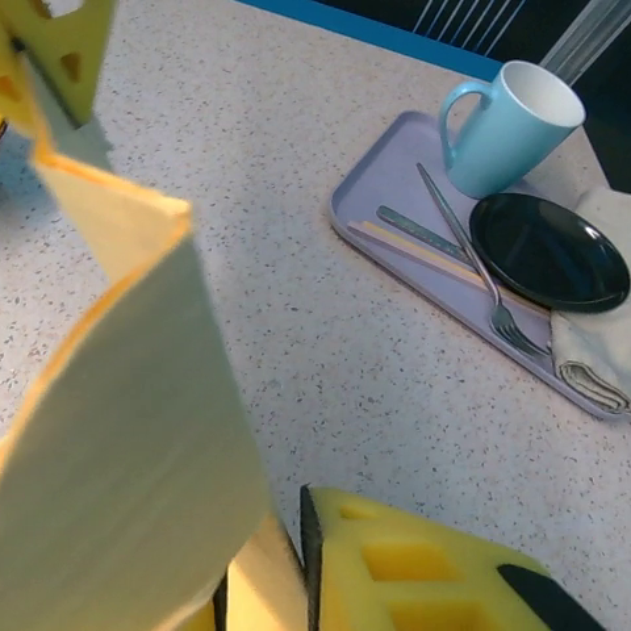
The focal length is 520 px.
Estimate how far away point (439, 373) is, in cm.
39.4
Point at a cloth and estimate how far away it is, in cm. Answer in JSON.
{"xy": [602, 351], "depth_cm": 41.6}
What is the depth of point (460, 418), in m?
0.379
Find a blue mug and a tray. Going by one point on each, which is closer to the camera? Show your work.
Blue mug: at (526, 112), depth ≈ 41.7 cm
Tray: at (383, 178), depth ≈ 48.3 cm
Depths: 41.7 < 48.3
Closer to the camera: blue mug
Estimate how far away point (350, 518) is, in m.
0.076
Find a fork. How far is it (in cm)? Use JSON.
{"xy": [502, 322], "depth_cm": 42.8}
